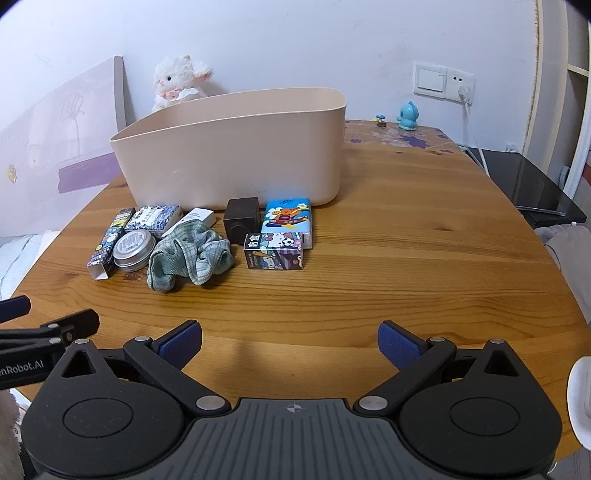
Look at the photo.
[request] For a viewer looking at a mirror reflection of this photo, which item sits on the left-hand side, the blue figurine or the dark cube at (242, 219)?
[reply] the blue figurine
[request] If the green plaid scrunchie should be pushed away from the blue figurine, do the fingers go on its right or left side in the camera image?
[reply] right
[request] Towing the blue figurine and the dark cube at (242, 219) away from the lens together, is the dark cube at (242, 219) the trailing one?
[reply] yes
[request] Suppose the lens is sharp at the distance of the blue figurine. Is the dark cube at (242, 219) blurry from being behind the focus or in front of the focus?
[reply] in front of the focus
[request] Taking x to grow rightward, would the offset dx = x_centre - x_object for the green plaid scrunchie be positive or negative?
[reply] positive
